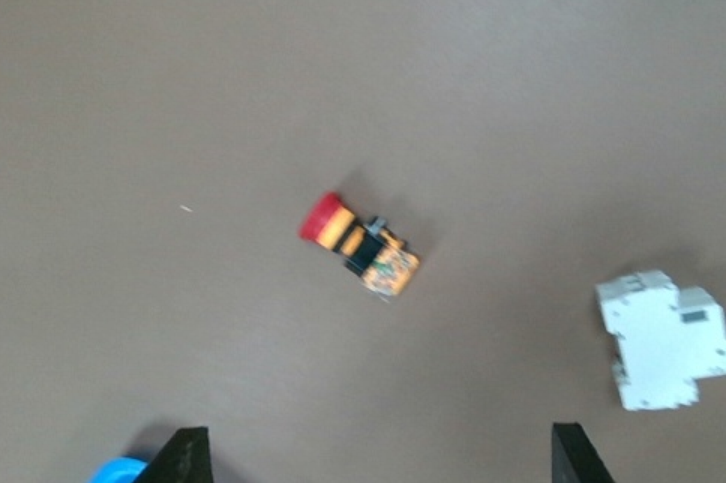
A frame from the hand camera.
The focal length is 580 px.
If the photo were flipped vertically, which side would the breaker be on, right or left?
Answer: right
Which side of the switch, left or right in the image, would need padding to protect it from a sideways knock against the breaker?
Answer: right
Suppose the photo is turned upside down. Does the switch end up nearer the top than the breaker?
Answer: no
Scanning this photo from bottom to top, which of the breaker or the switch do you reach last?
Answer: the switch
